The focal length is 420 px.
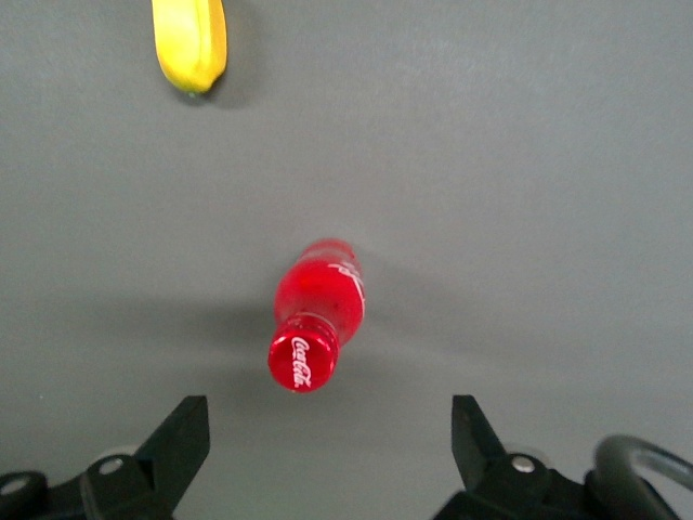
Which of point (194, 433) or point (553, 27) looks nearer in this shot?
point (194, 433)

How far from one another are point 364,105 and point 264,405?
264mm

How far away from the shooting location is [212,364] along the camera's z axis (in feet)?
1.166

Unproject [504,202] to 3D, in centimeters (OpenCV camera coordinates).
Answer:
(12.3, -4.7, 33.6)

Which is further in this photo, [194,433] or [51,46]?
[51,46]

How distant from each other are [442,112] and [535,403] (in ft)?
0.861

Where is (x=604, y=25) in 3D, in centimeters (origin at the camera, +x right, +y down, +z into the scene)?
(19.3, -18.0, 31.5)

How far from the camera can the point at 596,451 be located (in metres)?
0.376

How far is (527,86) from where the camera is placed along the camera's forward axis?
322mm

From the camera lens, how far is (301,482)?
0.376m

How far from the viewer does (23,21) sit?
1.011ft

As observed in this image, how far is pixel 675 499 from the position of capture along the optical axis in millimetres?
386

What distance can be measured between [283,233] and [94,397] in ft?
0.721

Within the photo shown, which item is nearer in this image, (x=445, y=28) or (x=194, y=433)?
(x=194, y=433)

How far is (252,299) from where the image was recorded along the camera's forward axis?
1.137ft

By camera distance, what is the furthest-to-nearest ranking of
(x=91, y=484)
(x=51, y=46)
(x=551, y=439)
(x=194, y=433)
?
(x=551, y=439) > (x=51, y=46) > (x=194, y=433) > (x=91, y=484)

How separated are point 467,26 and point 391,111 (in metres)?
0.084

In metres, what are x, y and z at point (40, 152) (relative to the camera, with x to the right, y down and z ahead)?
(-0.244, -0.085, 0.324)

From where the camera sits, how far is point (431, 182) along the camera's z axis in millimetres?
333

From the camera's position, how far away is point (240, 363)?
35.6 cm

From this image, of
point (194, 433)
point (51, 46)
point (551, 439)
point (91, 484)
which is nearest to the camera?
point (91, 484)

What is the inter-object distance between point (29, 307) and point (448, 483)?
395mm

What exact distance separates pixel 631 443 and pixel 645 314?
4.76 inches
